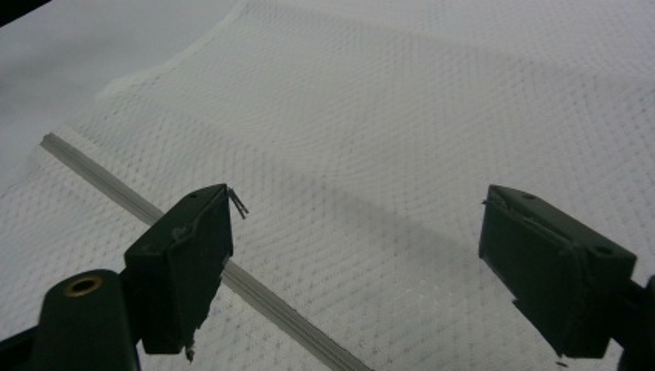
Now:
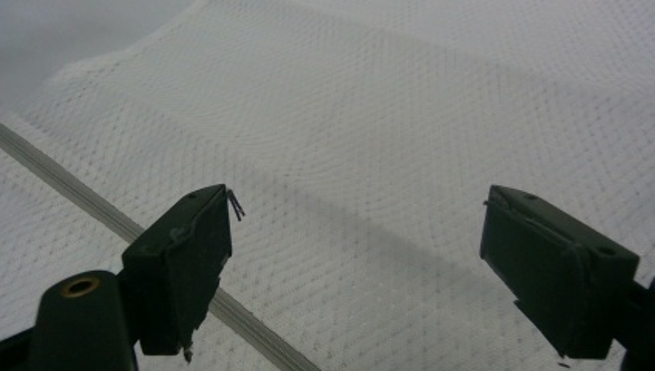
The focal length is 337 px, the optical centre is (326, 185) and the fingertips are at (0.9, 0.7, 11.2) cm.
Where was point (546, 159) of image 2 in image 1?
[587, 154]
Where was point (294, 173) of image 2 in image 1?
[330, 175]
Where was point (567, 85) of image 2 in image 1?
[607, 78]
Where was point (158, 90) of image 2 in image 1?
[196, 100]
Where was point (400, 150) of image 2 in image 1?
[435, 149]
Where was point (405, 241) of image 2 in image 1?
[446, 239]
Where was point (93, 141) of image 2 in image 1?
[139, 150]
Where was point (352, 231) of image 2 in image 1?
[392, 229]
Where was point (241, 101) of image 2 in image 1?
[276, 107]
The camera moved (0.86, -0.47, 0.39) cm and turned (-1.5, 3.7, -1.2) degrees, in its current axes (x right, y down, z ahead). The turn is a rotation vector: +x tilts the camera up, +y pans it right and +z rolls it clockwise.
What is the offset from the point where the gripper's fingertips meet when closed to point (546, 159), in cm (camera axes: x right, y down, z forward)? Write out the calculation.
Same point in image 1: (587, 154)
Lens distortion: small
Corrected for the turn = (587, 154) rotated by (1.5, -3.7, 1.2) degrees = (555, 152)
Shift in x = 555 - 546 = 9 px, too small to triangulate
Depth by eye ≈ 19.6 cm
Right of the camera = (x - centre x) × depth / focal length = (546 - 326) × 19.6 / 337 = 12.8 cm
Down from the camera = (y - centre y) × depth / focal length = (159 - 185) × 19.6 / 337 = -1.5 cm
From the fingertips = (right, down, depth) - fingertips = (12.8, -1.5, 19.6) - (0.9, 0.7, 11.2) = (11.9, -2.2, 8.4) cm
Between the fingers? no
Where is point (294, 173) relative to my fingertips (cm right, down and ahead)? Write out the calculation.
Same point in image 1: (330, 175)
Lens distortion: small
Corrected for the turn = (330, 175) rotated by (1.5, -3.7, 1.2) degrees = (309, 166)
Shift in x = 309 - 294 = 15 px
Pixels from centre = 309 - 326 = -17 px
Depth = (focal length × move right - pixels from centre × move ahead) / shift = (337 × 0.86 - (-17) × 0.39) / 15 = (289.82 - (-6.63)) / 15 = 296.45 / 15 = 19.8 cm
Right of the camera = (x - centre x) × depth / focal length = (294 - 326) × 19.8 / 337 = -1.9 cm
Down from the camera = (y - centre y) × depth / focal length = (173 - 185) × 19.8 / 337 = -0.7 cm
From the fingertips = (right, down, depth) - fingertips = (-1.9, -0.7, 19.8) - (0.9, 0.7, 11.2) = (-2.8, -1.4, 8.6) cm
Between the fingers? no
